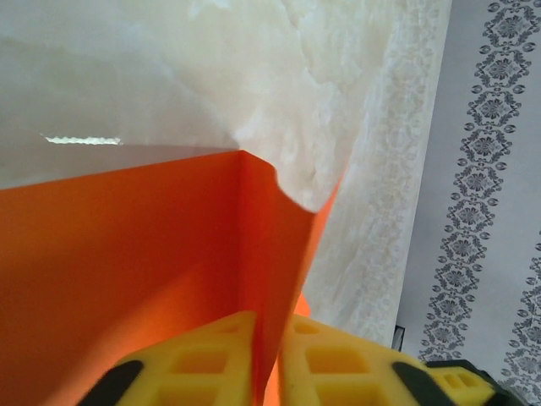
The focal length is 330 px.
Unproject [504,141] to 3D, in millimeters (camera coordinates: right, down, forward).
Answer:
(383, -103, 527)

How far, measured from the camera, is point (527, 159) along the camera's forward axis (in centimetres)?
51.4

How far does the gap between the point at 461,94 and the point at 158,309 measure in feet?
2.017

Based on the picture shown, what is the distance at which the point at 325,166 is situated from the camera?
0.610 ft

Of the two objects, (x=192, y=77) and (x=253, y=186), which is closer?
(x=192, y=77)

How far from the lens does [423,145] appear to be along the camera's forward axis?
0.459 metres

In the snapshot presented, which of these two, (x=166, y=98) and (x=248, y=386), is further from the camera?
(x=166, y=98)

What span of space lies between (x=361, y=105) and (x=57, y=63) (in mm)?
186

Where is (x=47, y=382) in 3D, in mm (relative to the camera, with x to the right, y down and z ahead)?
(-51, 41, 77)

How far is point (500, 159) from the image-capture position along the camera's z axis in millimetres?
534

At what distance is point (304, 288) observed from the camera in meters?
0.194

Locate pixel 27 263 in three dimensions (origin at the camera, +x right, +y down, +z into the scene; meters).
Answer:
(-0.049, 0.012, 0.068)

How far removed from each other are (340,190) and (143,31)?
6.22 inches

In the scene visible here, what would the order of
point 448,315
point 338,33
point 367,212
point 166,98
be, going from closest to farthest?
point 166,98, point 338,33, point 367,212, point 448,315

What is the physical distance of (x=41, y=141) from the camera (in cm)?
6.6

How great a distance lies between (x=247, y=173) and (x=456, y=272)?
1.996ft

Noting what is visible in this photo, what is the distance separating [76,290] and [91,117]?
4.0 centimetres

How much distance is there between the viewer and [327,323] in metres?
0.243

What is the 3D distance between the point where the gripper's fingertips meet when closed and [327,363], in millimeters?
26

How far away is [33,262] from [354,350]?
7.0 centimetres

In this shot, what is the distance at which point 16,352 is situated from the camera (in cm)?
7.0

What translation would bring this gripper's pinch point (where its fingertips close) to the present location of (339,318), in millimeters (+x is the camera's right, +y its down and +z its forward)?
(59, 56, 173)

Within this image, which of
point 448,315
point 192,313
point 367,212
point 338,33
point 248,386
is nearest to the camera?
point 248,386

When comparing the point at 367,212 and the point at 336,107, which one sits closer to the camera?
the point at 336,107

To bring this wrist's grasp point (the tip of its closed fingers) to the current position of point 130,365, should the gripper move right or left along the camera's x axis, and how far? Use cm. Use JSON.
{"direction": "left", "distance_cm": 2.6}

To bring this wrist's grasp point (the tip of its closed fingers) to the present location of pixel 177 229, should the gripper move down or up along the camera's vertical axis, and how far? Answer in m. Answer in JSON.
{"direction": "up", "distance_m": 0.027}

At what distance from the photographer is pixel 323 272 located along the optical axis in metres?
0.216
